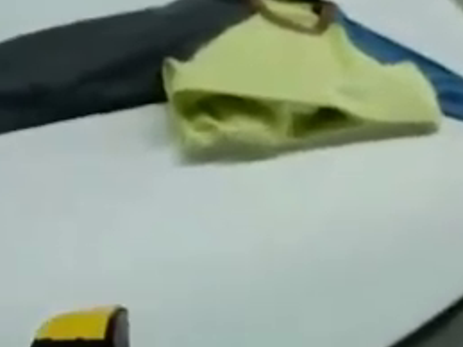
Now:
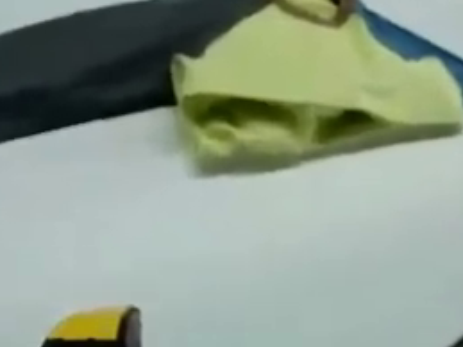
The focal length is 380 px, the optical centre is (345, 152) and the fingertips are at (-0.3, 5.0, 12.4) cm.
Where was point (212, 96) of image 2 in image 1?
[199, 93]
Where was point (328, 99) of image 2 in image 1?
[306, 97]
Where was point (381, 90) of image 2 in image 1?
[358, 91]
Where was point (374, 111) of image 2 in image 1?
[349, 110]
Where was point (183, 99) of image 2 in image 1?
[173, 95]
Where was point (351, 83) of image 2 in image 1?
[329, 84]
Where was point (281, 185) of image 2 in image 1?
[263, 175]
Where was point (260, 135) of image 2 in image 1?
[239, 127]
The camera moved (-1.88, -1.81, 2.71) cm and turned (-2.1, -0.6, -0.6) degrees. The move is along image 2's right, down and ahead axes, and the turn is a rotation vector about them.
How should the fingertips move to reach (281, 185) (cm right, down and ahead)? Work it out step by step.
In image 1: (263, 175)
Lens distortion: small
With the camera's turn undone = (263, 175) rotated by (2.1, 0.6, 0.6) degrees = (267, 160)
Disparity in y = 160 - 185 = -25 px
Pixels from centre = 160 - 152 = 8 px
Depth = (focal length * move down - pixels from centre * move ahead) / disparity = (380 * (-1.81) - 8 * 2.71) / (-25) = (-687.8 - 21.68) / (-25) = -709.48 / (-25) = 28.4 cm
Right of the camera = (x - centre x) * depth / focal length = (281 - 345) * 28.4 / 380 = -4.8 cm
Down from the camera = (y - centre y) * depth / focal length = (185 - 152) * 28.4 / 380 = 2.5 cm
From the fingertips = (right, down, depth) - fingertips = (-4.8, 2.5, 28.4) - (-0.3, 5.0, 12.4) = (-4.5, -2.5, 16.0) cm
Is that point where the fingertips would close? no
